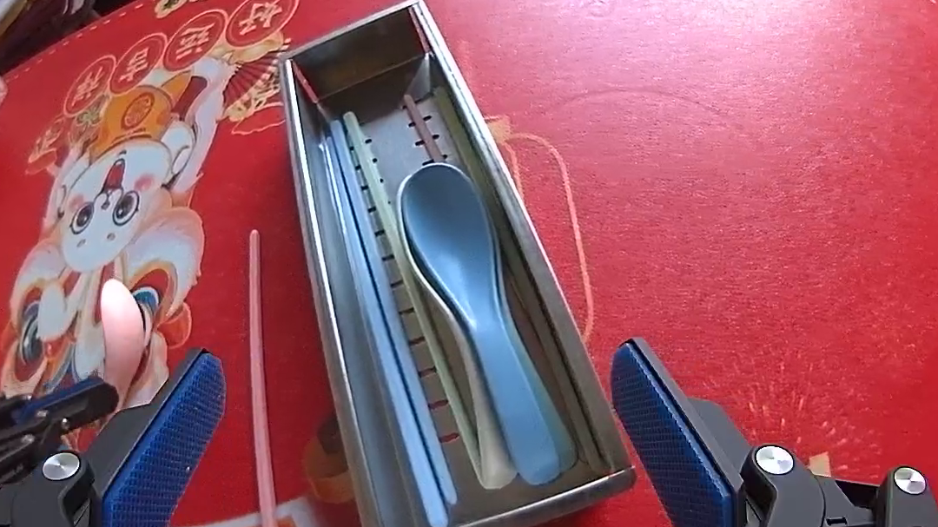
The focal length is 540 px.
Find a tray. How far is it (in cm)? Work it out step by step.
Position in the image: (325, 261)
Edge pixels: (318, 317), (540, 239)
Size in the image = √((540 − 318)² + (317 − 239)²) = 235 px
Physical size ≈ 9.5 cm
Depth = focal length × physical size / size in the image = 540 × 9.5 / 235 = 21.8 cm
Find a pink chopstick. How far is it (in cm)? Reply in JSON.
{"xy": [260, 431], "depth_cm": 23.5}
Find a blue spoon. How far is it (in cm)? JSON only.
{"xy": [465, 281], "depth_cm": 22.5}
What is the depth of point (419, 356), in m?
0.236
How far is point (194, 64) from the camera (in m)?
0.420
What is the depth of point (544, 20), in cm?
32.4
